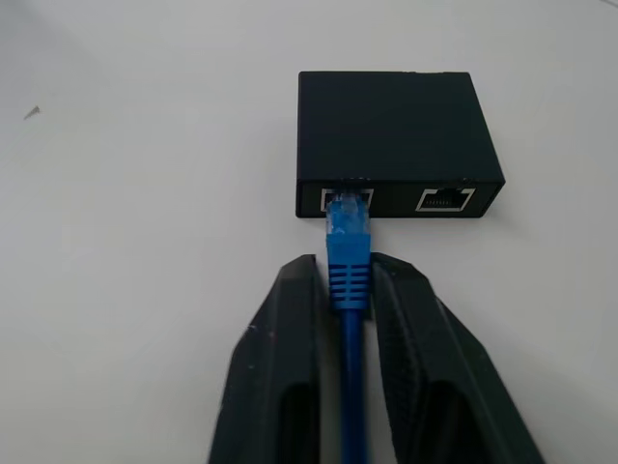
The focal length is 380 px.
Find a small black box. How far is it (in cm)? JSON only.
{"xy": [402, 139], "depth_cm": 10.9}
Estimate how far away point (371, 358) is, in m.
0.091
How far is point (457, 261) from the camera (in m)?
0.113
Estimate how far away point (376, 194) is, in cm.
10.8
